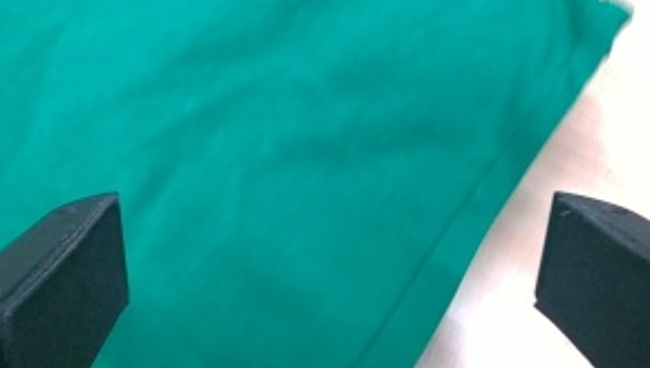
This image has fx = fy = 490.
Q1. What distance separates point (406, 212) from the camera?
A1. 14.9 centimetres.

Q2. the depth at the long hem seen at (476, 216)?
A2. 15.4 centimetres.

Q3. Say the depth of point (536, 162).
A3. 16.4 centimetres.

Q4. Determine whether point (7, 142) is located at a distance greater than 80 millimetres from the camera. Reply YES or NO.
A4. YES.

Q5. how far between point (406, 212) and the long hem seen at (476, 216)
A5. 2.3 centimetres.

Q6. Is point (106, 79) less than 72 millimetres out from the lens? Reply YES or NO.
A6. NO.

